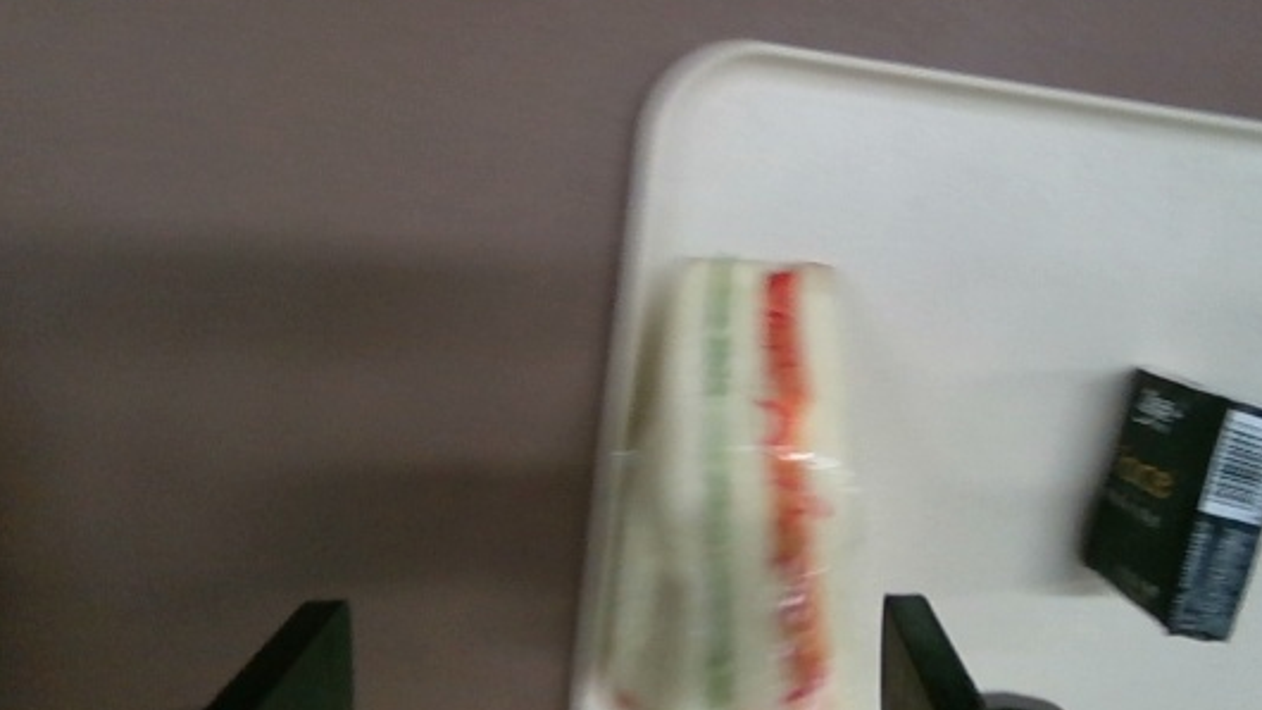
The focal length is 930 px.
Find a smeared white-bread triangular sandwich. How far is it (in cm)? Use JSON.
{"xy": [736, 530], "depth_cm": 23.7}
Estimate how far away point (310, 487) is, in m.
0.289
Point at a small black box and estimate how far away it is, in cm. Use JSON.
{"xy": [1189, 501], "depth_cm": 28.0}
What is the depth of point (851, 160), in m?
0.307
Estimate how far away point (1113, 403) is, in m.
0.326
